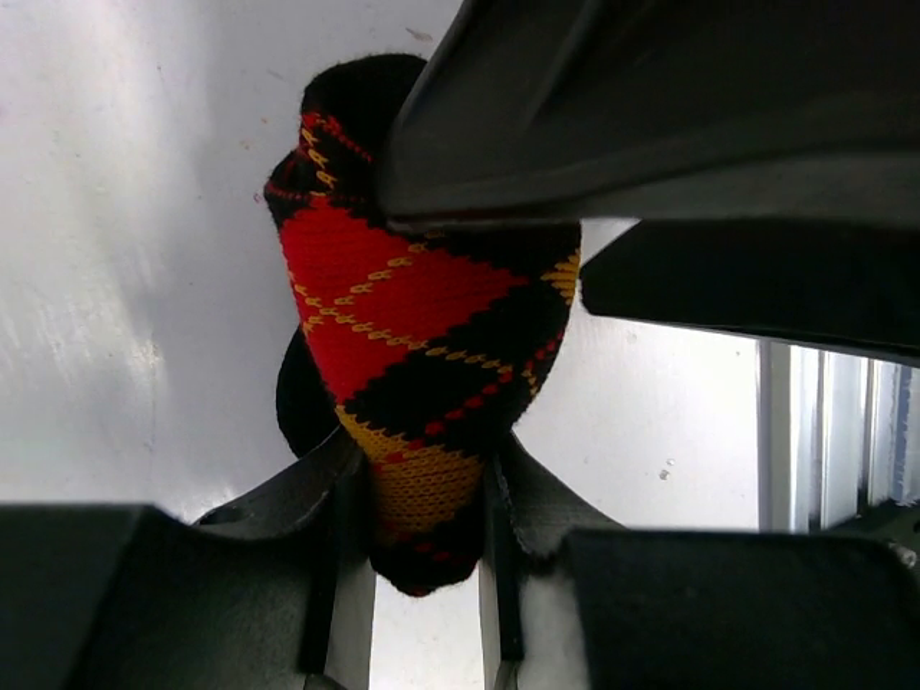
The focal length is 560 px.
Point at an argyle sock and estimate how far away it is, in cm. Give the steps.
Location: (417, 360)
Edge pixels: (309, 354), (578, 264)
Span in pixels = sqrt((578 - 309)**2 + (354 - 264)**2) = 284 px
Physical span ~ 5.2 cm
Distance from the camera = focal length * physical span / span in pixels = 560 * 5.2 / 284 = 10.3 cm
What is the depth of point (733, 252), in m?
0.118
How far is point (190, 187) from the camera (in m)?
0.126
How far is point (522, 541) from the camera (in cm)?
6.3
